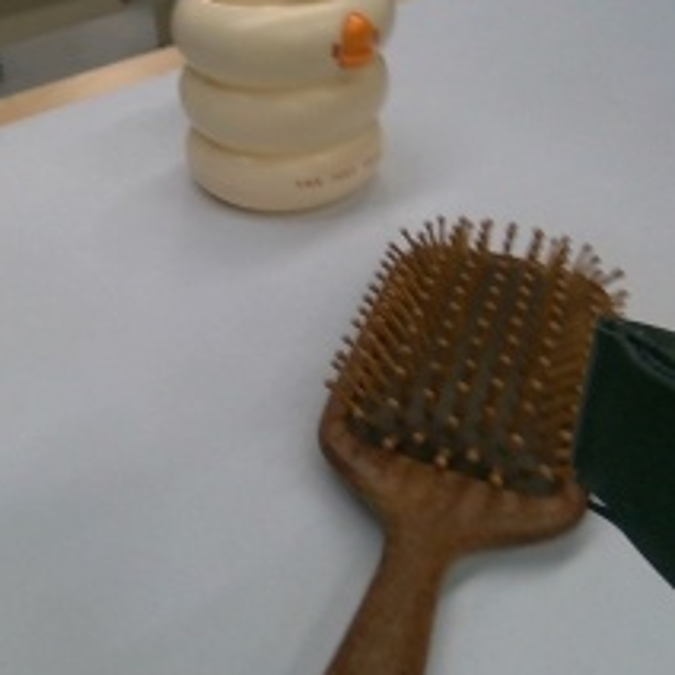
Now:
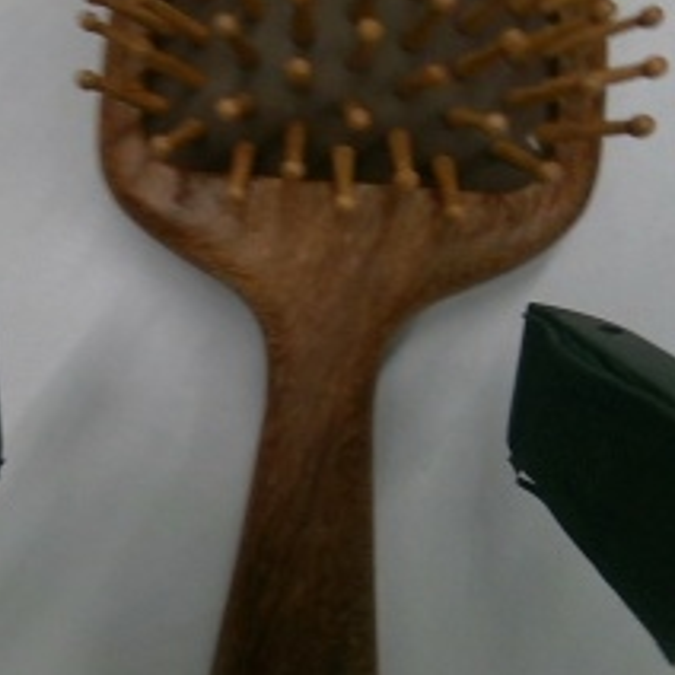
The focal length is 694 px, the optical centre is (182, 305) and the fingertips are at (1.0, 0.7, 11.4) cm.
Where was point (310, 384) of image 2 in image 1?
[406, 555]
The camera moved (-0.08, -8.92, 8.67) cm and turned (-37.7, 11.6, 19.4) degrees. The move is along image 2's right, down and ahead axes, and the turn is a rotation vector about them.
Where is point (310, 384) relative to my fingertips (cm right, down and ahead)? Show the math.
Match in image 1: (406, 555)
Lens distortion: small
With the camera's turn undone = (406, 555) rotated by (37.7, -11.6, -19.4) degrees = (248, 24)
Disparity in y = 24 - 384 = -360 px
Pixels from centre = 24 - 305 = -281 px
Depth = (focal length · move down - pixels from centre · move ahead) / disparity = (694 · (-8.92) - (-281) · 8.67) / (-360) = (-6190.48 - (-2436.27)) / (-360) = -3754.21 / (-360) = 10.4 cm
Right of the camera = (x - centre x) · depth / focal length = (310 - 182) · 10.4 / 694 = 1.9 cm
Down from the camera = (y - centre y) · depth / focal length = (384 - 305) · 10.4 / 694 = 1.2 cm
From the fingertips = (right, down, depth) - fingertips = (1.9, 1.2, 10.4) - (1.0, 0.7, 11.4) = (0.9, 0.5, -1.0) cm
Is that point where the fingertips would close? yes
